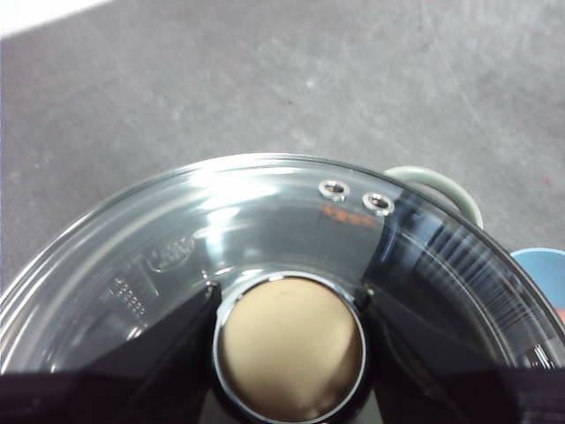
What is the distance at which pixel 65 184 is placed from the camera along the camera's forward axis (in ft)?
1.240

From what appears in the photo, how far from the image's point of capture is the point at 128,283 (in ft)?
0.557

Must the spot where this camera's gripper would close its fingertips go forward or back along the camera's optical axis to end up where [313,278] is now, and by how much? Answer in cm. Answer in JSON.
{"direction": "back", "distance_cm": 2.1}

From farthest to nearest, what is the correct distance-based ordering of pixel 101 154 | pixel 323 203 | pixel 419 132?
pixel 419 132 > pixel 101 154 > pixel 323 203

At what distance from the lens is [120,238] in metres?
0.170

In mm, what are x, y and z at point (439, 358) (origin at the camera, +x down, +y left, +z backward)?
(30, -31, -83)

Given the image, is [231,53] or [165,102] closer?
[165,102]

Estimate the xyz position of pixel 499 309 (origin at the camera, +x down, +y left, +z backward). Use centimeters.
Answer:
(3.8, -8.3, -15.9)

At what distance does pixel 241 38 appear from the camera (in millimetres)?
507

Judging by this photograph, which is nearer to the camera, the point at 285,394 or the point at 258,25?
the point at 285,394

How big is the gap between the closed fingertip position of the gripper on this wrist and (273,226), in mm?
60

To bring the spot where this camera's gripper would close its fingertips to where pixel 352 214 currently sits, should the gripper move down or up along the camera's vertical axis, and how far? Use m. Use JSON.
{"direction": "up", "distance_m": 0.026}

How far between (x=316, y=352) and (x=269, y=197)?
3.90 inches

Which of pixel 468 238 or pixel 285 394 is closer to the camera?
pixel 285 394

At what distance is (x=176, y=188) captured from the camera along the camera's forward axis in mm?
183

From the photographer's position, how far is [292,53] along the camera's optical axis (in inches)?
19.51

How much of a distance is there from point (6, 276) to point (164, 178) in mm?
237

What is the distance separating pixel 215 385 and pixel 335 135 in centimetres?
35.5

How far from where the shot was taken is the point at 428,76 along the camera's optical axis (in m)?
0.481

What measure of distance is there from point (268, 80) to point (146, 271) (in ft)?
1.134

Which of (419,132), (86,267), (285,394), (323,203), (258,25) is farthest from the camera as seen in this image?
(258,25)

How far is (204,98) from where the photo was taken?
0.446 metres

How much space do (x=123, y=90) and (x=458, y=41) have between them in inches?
16.51

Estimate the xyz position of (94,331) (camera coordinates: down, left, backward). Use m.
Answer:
(0.047, 0.078, -0.160)

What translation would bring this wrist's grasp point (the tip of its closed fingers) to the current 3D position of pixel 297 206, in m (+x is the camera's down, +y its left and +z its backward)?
(-0.030, -0.004, -0.055)

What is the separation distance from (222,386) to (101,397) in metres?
0.038

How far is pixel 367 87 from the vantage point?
0.467 meters
